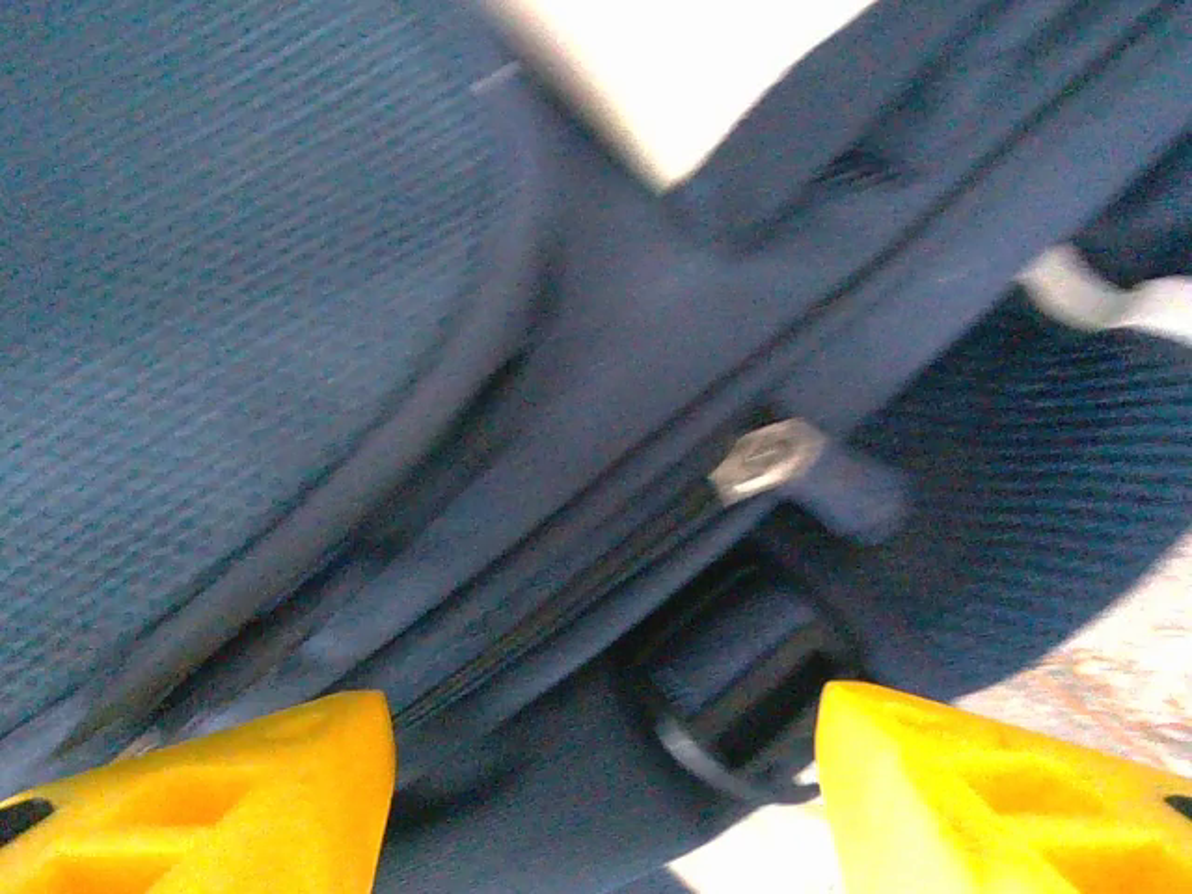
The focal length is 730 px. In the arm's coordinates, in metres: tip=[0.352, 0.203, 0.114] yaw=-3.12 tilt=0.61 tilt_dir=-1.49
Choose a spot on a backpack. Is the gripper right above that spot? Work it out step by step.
Backpack: at (222, 278)
Spot straight below the gripper: (613, 682)
Error right in the picture ≈ -0.035 m
Error up in the picture ≈ 0.047 m
Picture right, in the arm's axes = (cos(yaw), sin(yaw)) = (cos(-3.12), sin(-3.12)) = (-1.000, -0.022)
Picture up, in the arm's axes = (-sin(yaw), cos(yaw)) = (0.022, -1.000)
Move = error right × picture right + error up × picture up = -0.035 × (-1.000, -0.022) + 0.047 × (0.022, -1.000) = (0.036, -0.046) m
Target = tip + move = (0.352, 0.203) + (0.036, -0.046) = (0.388, 0.157) m
Distance to move = √(0.036² + (-0.046)²) = 0.058 m
Lined up (within 0.02 m)? 0.058 ≥ 0.02, so no
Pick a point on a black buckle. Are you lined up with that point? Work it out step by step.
Black buckle: at (747, 680)
Spot straight below the gripper: (613, 682)
Error right in the picture ≈ 0.022 m
Error up in the picture ≈ 0.001 m
Picture right, in the arm's axes = (cos(yaw), sin(yaw)) = (cos(-3.12), sin(-3.12)) = (-1.000, -0.022)
Picture up, in the arm's axes = (-sin(yaw), cos(yaw)) = (0.022, -1.000)
Move = error right × picture right + error up × picture up = 0.022 × (-1.000, -0.022) + 0.001 × (0.022, -1.000) = (-0.022, -0.001) m
Target = tip + move = (0.352, 0.203) + (-0.022, -0.001) = (0.330, 0.202) m
Distance to move = √((-0.022)² + (-0.001)²) = 0.022 m
Lined up (within 0.02 m)? 0.022 ≥ 0.02, so no
